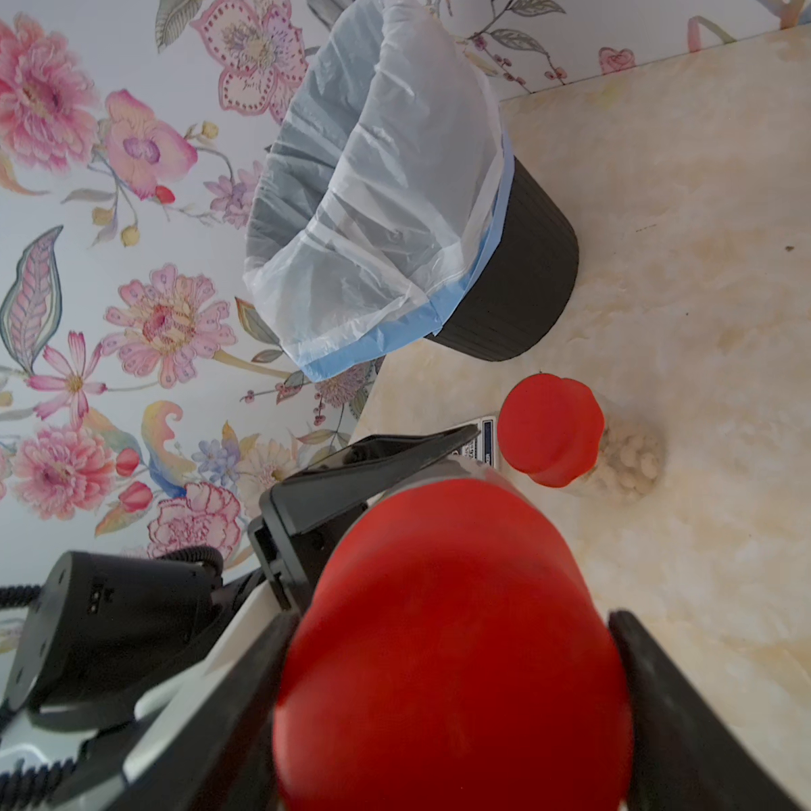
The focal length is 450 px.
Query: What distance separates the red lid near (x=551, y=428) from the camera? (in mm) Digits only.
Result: 298
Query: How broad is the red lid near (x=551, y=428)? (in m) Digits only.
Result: 0.071
